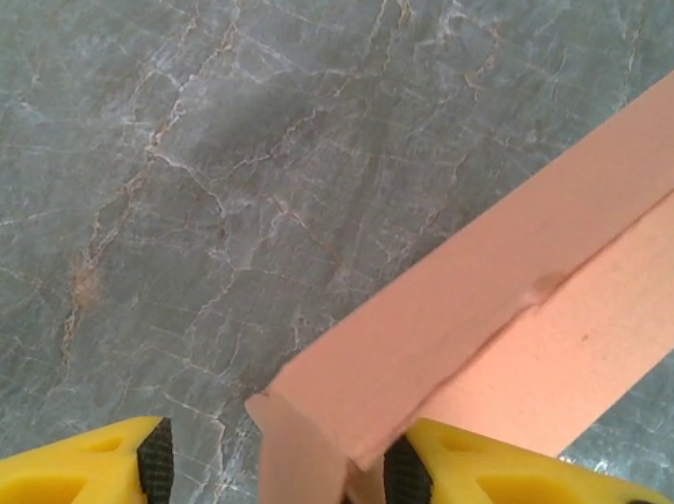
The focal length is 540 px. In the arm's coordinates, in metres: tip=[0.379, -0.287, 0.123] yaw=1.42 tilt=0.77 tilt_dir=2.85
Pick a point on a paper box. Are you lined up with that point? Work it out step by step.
Paper box: pixel (498, 312)
Where the gripper would land if it went straight down: (246, 425)
Gap right in the picture ~ 0.031 m
Gap up in the picture ~ 0.019 m
Picture right, in the arm's axes = (cos(yaw), sin(yaw)) = (cos(1.42), sin(1.42)) = (0.150, 0.989)
Picture up, in the arm's axes = (-sin(yaw), cos(yaw)) = (-0.989, 0.150)
Move = gap right * picture right + gap up * picture up = 0.031 * (0.150, 0.989) + 0.019 * (-0.989, 0.150) = (-0.014, 0.034) m
Goal = tip + move = (0.379, -0.287) + (-0.014, 0.034) = (0.365, -0.253) m
Distance to move = sqrt((-0.014)**2 + 0.034**2) = 0.037 m
Lined up (within 0.02 m)? 0.037 >= 0.02, so no
